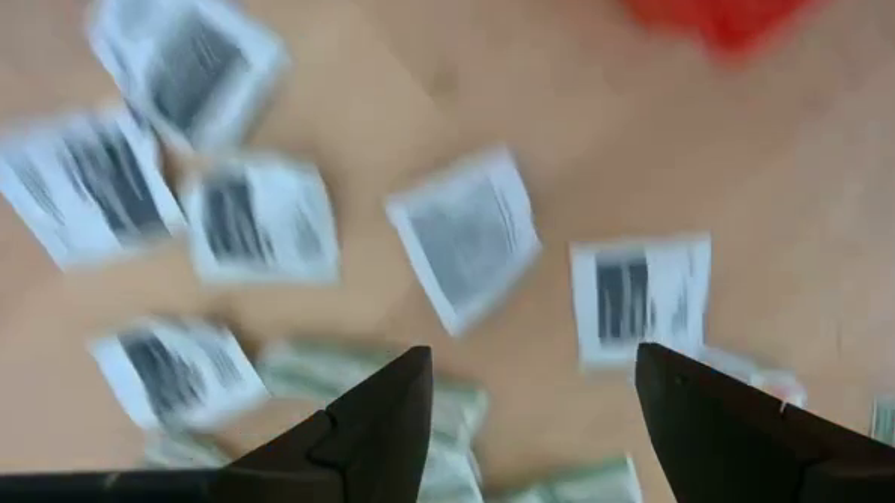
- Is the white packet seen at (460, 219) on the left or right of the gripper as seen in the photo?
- left
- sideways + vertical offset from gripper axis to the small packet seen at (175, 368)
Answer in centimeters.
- 13.3 cm to the left, 4.4 cm down
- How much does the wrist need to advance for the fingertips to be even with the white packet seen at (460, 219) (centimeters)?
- approximately 8.0 cm
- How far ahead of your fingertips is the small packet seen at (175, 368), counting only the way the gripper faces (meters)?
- approximately 0.070 m
